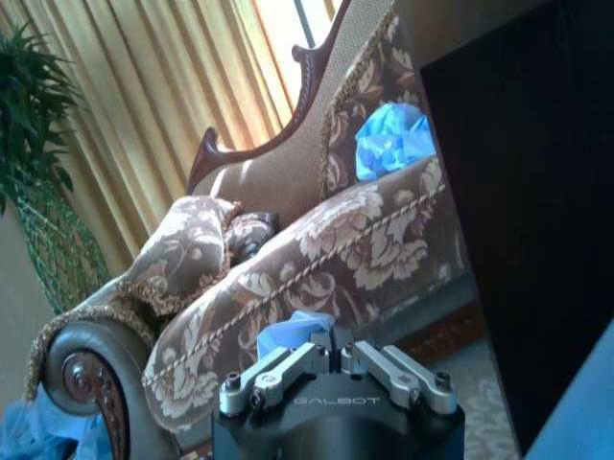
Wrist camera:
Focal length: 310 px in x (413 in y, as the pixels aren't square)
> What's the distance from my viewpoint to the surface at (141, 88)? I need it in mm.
2317
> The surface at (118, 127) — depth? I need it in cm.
238.7
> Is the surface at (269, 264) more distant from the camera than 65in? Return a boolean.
false
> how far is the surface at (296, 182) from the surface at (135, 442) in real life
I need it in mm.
1057
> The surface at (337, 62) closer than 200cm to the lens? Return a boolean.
true
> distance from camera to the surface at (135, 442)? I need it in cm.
97.3
